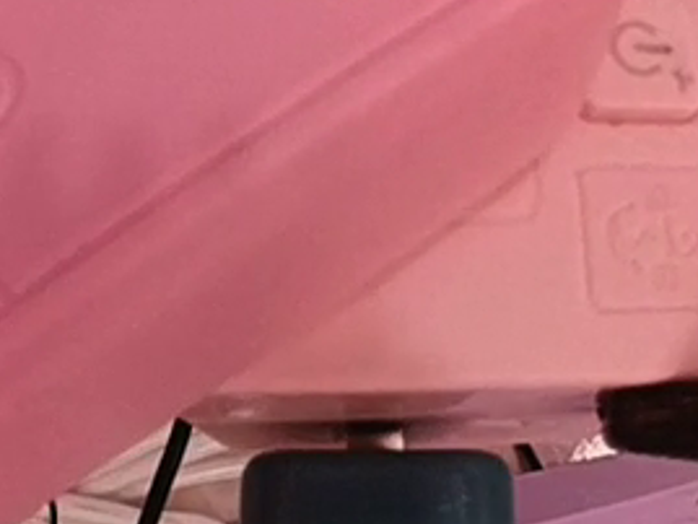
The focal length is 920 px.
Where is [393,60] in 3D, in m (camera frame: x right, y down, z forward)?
(0.002, -0.010, 0.044)

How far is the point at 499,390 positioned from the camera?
72 millimetres

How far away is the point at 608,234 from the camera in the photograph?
0.241 feet

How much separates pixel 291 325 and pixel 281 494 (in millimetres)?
23

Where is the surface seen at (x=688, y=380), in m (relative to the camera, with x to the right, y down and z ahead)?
(0.028, 0.010, 0.072)

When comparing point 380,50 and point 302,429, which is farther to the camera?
point 302,429

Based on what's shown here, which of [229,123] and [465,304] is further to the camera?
[465,304]

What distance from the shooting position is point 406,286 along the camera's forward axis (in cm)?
7.3

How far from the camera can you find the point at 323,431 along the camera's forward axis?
87 millimetres

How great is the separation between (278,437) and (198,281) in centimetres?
4.5

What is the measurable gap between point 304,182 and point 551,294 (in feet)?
0.111

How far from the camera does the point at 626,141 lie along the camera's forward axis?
75 mm

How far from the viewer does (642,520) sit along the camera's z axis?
0.849 feet

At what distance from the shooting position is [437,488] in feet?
0.265

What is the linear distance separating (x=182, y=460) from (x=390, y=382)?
0.598ft

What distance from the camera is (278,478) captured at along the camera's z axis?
0.271 feet

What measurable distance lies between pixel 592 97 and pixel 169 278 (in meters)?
0.045

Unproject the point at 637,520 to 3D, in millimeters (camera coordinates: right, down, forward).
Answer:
(86, 77, 258)

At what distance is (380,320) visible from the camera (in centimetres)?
7.2

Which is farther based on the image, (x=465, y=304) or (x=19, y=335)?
(x=465, y=304)
